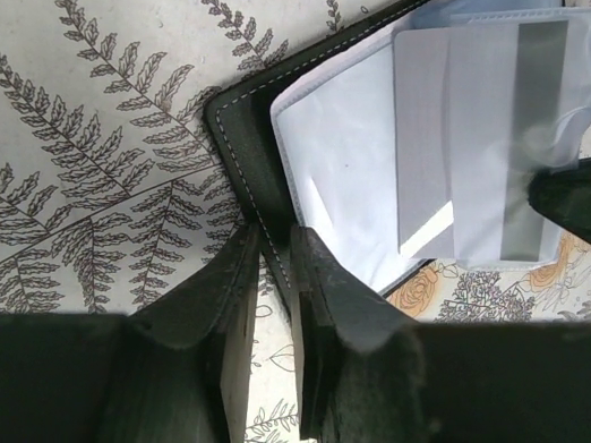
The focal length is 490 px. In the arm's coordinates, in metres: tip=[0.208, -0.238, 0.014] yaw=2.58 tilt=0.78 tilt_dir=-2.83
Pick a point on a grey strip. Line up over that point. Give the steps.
Grey strip: at (542, 35)
Where the gripper would land: (270, 233)
Offset right in the picture ≈ 0.070 m
Offset up in the picture ≈ 0.060 m
Picture right, in the arm's axes = (cos(yaw), sin(yaw)) = (cos(2.58), sin(2.58)) = (-0.846, 0.533)
Picture up, in the arm's axes = (-sin(yaw), cos(yaw)) = (-0.533, -0.846)
Move = offset right × picture right + offset up × picture up = 0.070 × (-0.846, 0.533) + 0.060 × (-0.533, -0.846) = (-0.091, -0.013) m
Goal = tip + move = (0.208, -0.238) + (-0.091, -0.013) = (0.117, -0.251) m
Length of the move = √((-0.091)² + (-0.013)²) = 0.092 m
Lined up already (within 0.02 m)? 0.092 ≥ 0.02, so no
